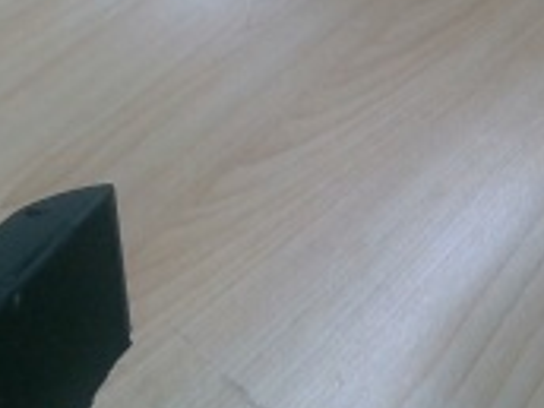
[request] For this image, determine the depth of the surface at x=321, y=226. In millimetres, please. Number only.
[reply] 252
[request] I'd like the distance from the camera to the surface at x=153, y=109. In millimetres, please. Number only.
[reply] 288
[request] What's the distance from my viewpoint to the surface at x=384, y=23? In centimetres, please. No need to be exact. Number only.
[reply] 30
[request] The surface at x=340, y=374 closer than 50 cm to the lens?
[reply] Yes.
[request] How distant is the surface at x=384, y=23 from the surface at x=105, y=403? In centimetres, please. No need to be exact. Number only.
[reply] 19
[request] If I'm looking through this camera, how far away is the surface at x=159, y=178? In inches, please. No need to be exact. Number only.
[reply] 11
